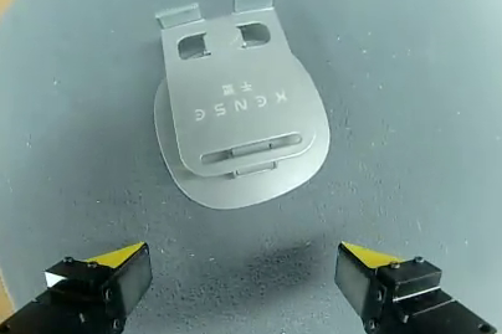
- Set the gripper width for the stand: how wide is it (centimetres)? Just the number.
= 8.6
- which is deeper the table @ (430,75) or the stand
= table
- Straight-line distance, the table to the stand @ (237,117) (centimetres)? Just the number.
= 13.8
